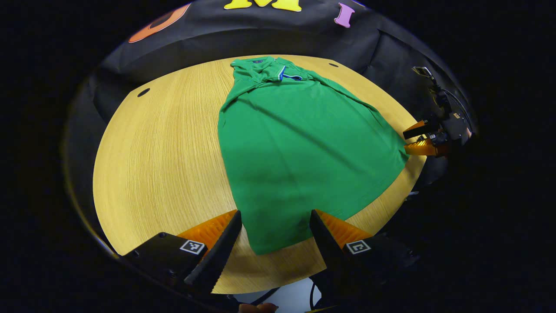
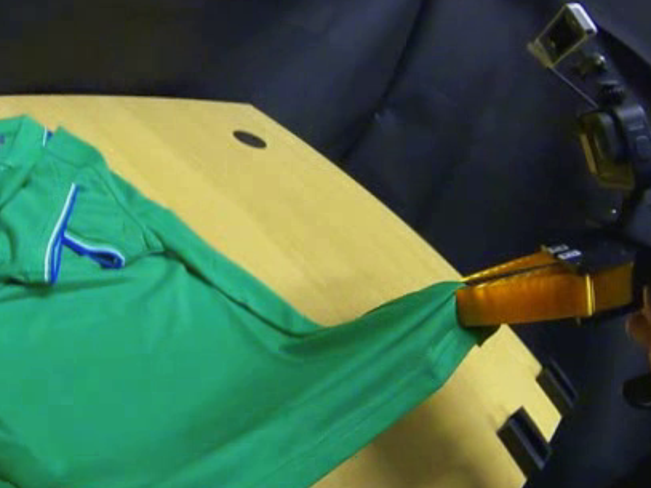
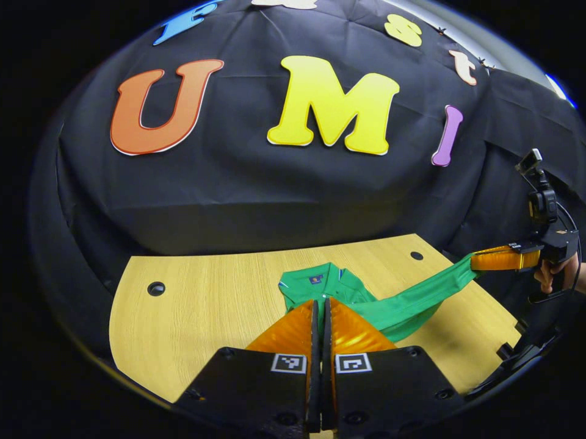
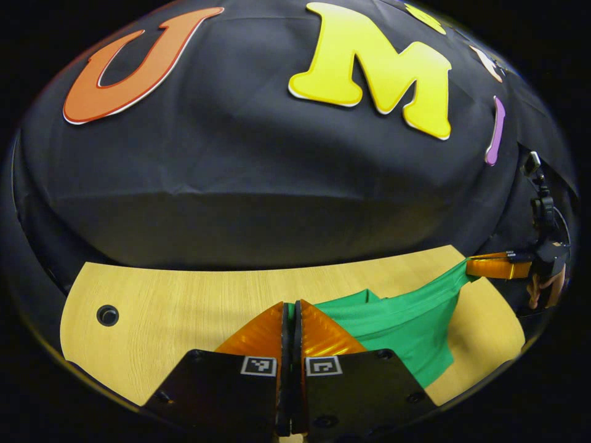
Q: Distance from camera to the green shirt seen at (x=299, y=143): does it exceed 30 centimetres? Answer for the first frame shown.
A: No.
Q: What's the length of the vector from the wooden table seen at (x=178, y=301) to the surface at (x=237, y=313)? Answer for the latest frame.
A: 11.2 centimetres
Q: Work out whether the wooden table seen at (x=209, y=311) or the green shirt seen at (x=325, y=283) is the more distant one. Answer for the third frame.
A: The green shirt lies farther out.
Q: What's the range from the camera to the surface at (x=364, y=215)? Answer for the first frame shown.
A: Maybe 14.1 centimetres.
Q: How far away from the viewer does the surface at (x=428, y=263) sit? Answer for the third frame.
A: Close to 53.4 centimetres.
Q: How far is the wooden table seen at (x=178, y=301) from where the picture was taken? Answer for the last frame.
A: About 27.9 centimetres.
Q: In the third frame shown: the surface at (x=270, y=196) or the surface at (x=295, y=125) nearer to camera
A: The surface at (x=295, y=125), it seems.
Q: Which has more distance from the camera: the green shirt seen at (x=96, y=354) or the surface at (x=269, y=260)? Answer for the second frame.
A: The surface at (x=269, y=260) lies farther out.
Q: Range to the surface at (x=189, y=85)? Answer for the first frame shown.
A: Its depth is about 26.3 centimetres.
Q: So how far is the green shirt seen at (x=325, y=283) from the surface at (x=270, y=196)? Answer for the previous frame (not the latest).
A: Around 29.0 centimetres, point to point.
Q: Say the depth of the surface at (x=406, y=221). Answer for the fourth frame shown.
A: Depth: 39.0 centimetres.
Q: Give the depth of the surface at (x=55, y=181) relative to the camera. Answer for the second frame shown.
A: It's 39.4 centimetres away.
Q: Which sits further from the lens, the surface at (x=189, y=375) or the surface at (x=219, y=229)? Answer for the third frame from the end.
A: The surface at (x=219, y=229), I'd say.
